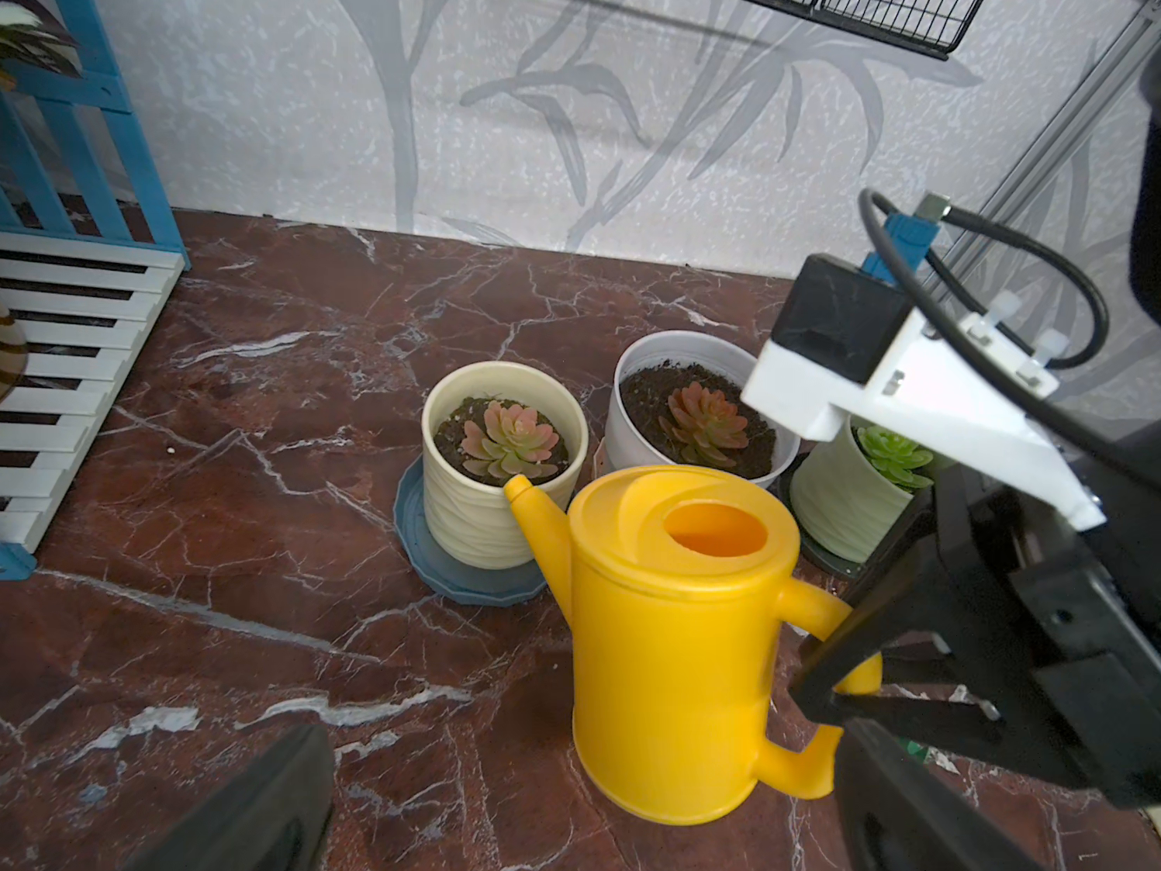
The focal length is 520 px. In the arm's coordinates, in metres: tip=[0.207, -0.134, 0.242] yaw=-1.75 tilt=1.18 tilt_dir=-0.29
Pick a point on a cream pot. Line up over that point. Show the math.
Cream pot: at (506, 490)
Spot straight below the gripper: (467, 862)
Gap right in the picture ≈ -0.007 m (as if seen from straight overhead; perspective puts the point's pixel right of the landing spot)
Gap up in the picture ≈ 0.147 m
Picture right, in the arm's axes = (cos(yaw), sin(yaw)) = (cos(-1.75), sin(-1.75)) = (-0.178, -0.984)
Picture up, in the arm's axes = (-sin(yaw), cos(yaw)) = (0.984, -0.178)
Move = gap right · picture right + gap up · picture up = -0.007 · (-0.178, -0.984) + 0.147 · (0.984, -0.178) = (0.146, -0.019) m
Goal = tip + move = (0.207, -0.134) + (0.146, -0.019) = (0.353, -0.153) m
Length of the move = √(0.146² + (-0.019)²) = 0.147 m
Already lined up (within 0.02 m)? 0.147 ≥ 0.02, so no
